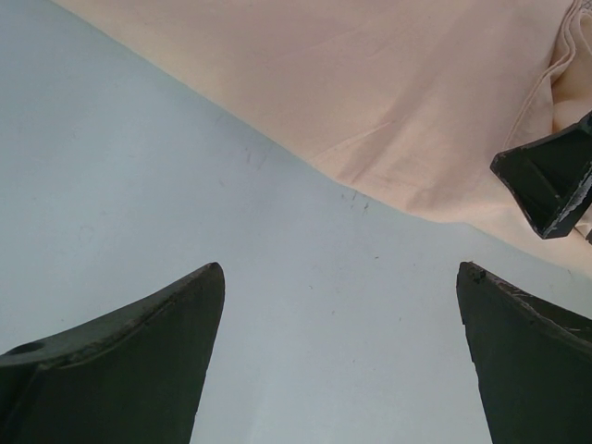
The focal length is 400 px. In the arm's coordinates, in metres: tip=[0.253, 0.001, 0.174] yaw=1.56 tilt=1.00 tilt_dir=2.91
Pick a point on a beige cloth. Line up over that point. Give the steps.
Beige cloth: pixel (395, 87)
Where the gripper would land: (274, 264)
Offset right in the image ≈ 0.094 m
Offset up in the image ≈ 0.143 m
Image right, in the arm's axes = (cos(yaw), sin(yaw)) = (cos(1.56), sin(1.56)) = (0.011, 1.000)
Image up, in the arm's axes = (-sin(yaw), cos(yaw)) = (-1.000, 0.011)
Move = offset right · image right + offset up · image up = 0.094 · (0.011, 1.000) + 0.143 · (-1.000, 0.011) = (-0.142, 0.096) m
Target = tip + move = (0.253, 0.001) + (-0.142, 0.096) = (0.111, 0.097) m
Length of the move = √((-0.142)² + 0.096²) = 0.171 m
Lined up before moving (within 0.02 m)? 0.171 ≥ 0.02, so no
